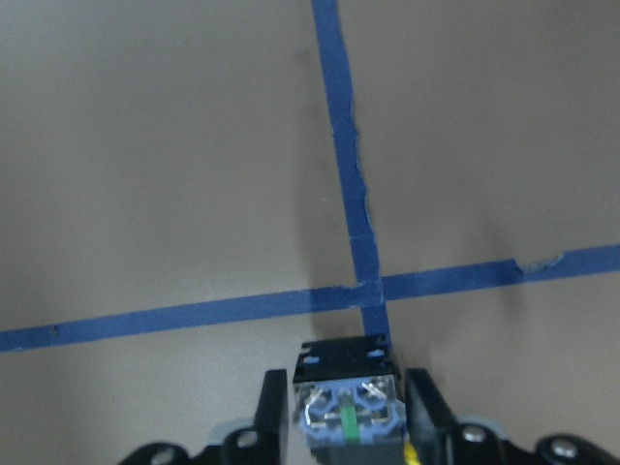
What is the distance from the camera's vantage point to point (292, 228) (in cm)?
17.5

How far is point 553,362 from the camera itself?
0.554 ft

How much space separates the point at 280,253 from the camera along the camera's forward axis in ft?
0.580

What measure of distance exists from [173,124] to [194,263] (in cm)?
5.6

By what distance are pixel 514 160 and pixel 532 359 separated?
0.247 feet

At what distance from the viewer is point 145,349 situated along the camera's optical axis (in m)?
0.192

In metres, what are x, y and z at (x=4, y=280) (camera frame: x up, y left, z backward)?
(-0.020, 0.135, -0.197)

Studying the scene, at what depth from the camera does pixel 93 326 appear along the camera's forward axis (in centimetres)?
19.4

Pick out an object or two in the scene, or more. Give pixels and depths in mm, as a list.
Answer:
- tape crossing [366, 291]: 174 mm

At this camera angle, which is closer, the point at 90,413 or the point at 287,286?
the point at 287,286

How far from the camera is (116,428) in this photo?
7.90 inches

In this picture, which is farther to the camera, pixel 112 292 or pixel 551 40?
pixel 112 292

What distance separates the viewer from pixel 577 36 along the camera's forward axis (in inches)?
5.91

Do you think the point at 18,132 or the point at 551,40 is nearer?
the point at 551,40

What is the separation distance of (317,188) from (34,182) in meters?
0.119

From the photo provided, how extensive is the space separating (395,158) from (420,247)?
3.5 centimetres

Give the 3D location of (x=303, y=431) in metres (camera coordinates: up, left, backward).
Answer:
(-0.065, 0.002, -0.147)

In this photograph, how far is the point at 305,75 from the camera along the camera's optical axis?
0.540ft
